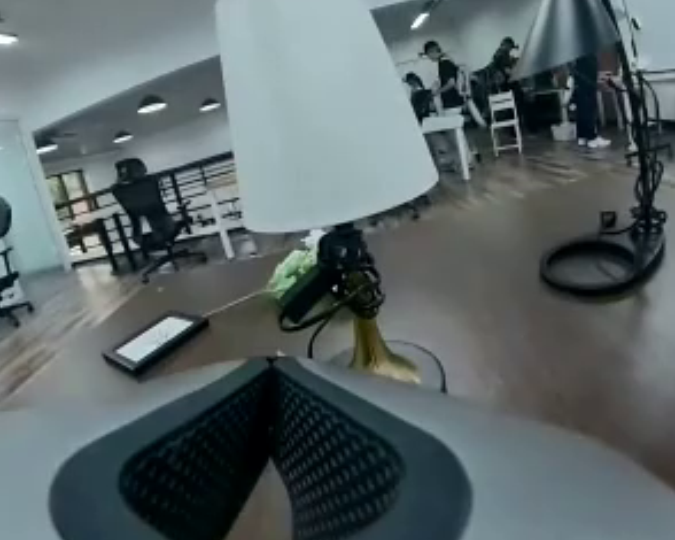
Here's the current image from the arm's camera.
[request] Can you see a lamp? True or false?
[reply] True.
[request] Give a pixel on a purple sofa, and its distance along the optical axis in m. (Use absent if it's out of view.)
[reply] absent
